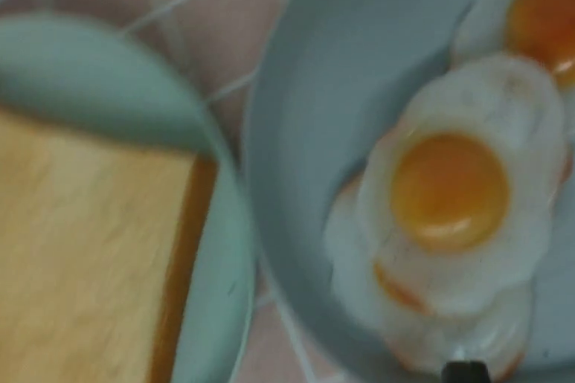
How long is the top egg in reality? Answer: About 9.4 centimetres, I think.
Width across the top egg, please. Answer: 6.6 centimetres wide.
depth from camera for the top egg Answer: Roughly 22.7 centimetres from the viewpoint.
